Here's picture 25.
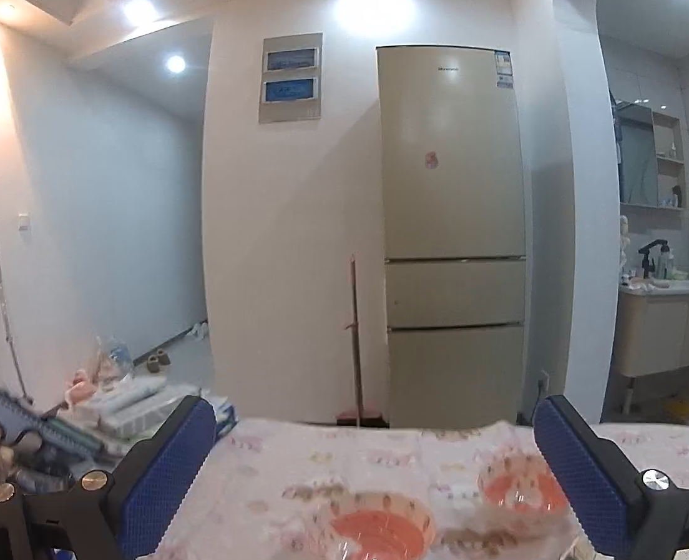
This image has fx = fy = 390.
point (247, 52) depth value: 1.77 metres.
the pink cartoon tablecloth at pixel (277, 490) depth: 0.45 metres.
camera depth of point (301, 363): 1.91 metres.
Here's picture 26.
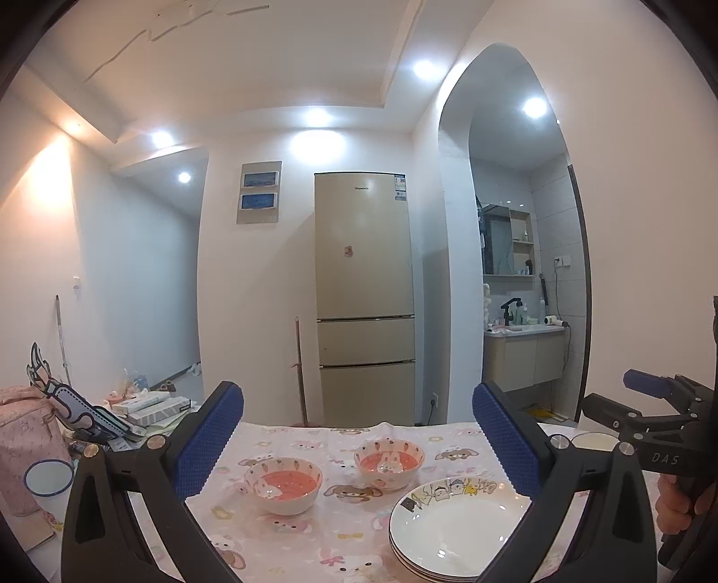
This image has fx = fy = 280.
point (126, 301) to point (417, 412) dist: 3.05 metres.
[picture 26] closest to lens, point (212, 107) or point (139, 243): Point (212, 107).
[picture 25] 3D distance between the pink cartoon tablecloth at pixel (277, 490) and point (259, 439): 0.14 metres.
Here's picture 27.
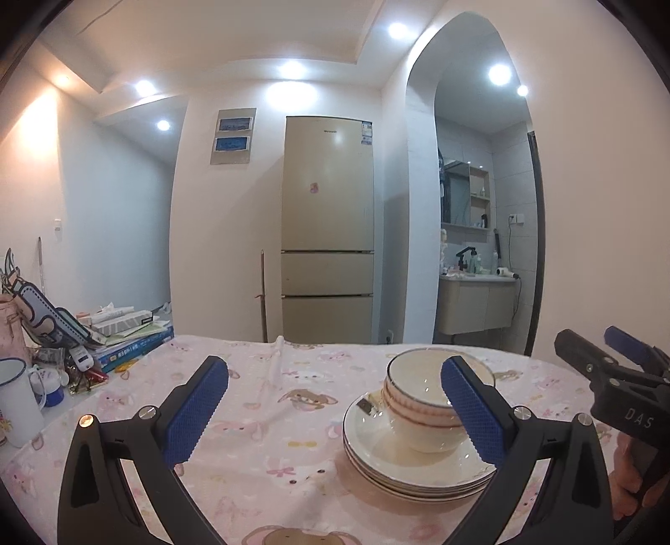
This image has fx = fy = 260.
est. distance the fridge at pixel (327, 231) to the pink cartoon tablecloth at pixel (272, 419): 1.17 metres.
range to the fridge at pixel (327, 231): 1.39 metres.
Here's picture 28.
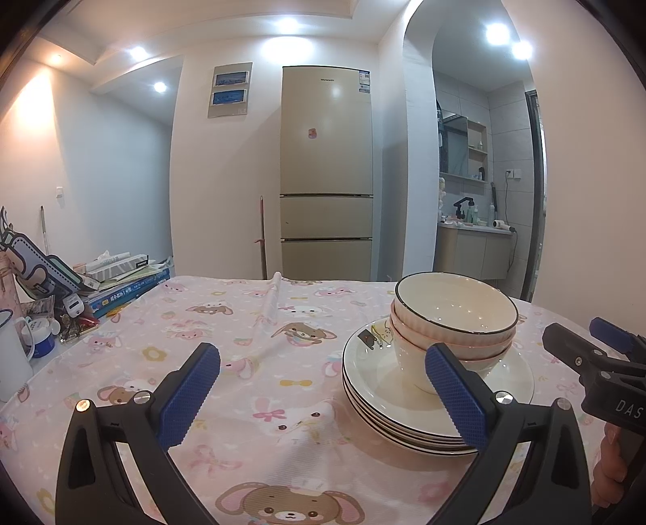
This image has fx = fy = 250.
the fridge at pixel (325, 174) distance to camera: 1.28 metres.
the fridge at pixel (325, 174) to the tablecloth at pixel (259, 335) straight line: 1.13 metres.
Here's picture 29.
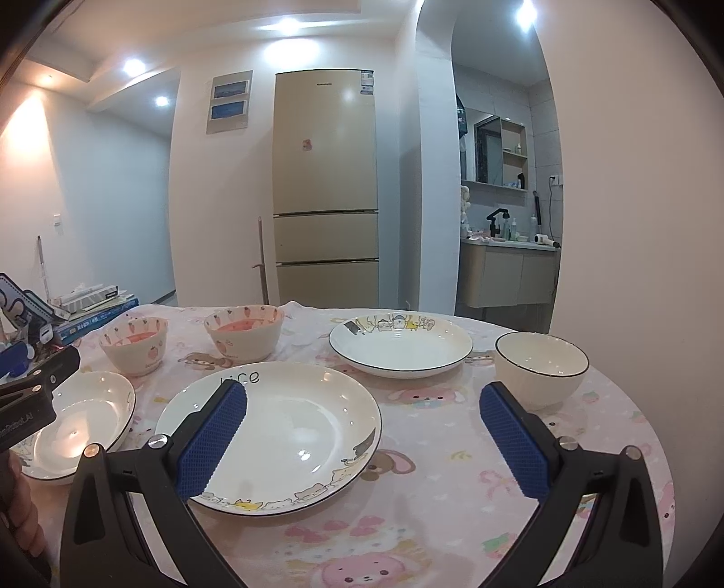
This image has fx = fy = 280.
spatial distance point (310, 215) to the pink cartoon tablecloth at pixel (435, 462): 1.27 metres.
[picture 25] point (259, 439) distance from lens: 0.58 metres.
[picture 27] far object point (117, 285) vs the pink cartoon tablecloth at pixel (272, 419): Point (117, 285).
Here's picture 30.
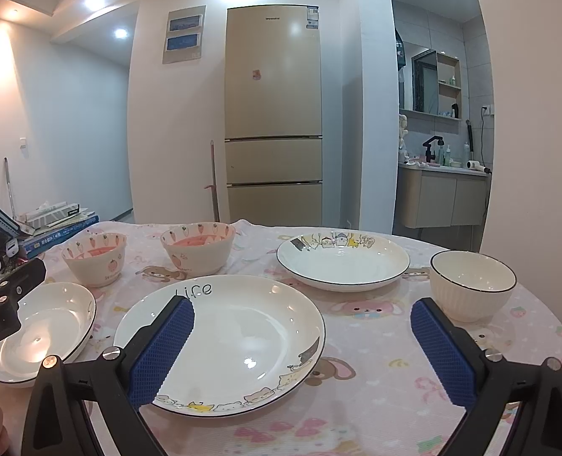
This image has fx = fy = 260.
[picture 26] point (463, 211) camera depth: 1.58 metres.
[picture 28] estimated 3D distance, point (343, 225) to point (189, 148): 1.36 metres.
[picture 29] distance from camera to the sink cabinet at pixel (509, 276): 1.59 metres.
